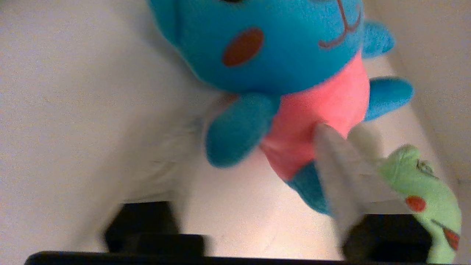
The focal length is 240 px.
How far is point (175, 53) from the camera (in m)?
0.15
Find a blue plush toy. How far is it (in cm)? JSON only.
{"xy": [277, 50], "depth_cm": 11.7}
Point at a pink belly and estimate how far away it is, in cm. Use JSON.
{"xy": [332, 103], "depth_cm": 14.0}
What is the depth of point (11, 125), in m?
0.10
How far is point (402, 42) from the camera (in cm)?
41.7
